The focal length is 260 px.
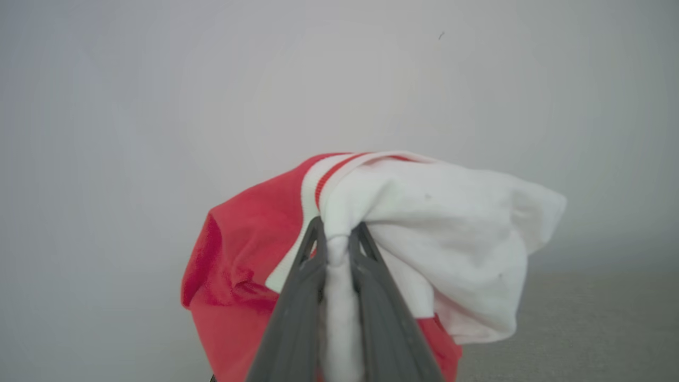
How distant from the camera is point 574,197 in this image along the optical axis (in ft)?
1.358

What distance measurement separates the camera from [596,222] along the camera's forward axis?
0.431 metres

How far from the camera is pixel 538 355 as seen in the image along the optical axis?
1.061ft

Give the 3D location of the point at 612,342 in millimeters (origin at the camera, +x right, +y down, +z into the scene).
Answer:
(363, 209, 314)

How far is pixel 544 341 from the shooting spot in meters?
0.334

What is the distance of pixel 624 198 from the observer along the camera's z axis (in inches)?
15.65

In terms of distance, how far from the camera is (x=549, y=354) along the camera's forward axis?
322 mm

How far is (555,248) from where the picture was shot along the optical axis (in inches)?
18.36

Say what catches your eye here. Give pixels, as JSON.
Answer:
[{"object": "red jersey", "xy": [238, 254]}]

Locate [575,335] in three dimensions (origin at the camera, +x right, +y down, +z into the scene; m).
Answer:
(0.324, 0.206, 0.332)

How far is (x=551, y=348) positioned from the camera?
32.6cm
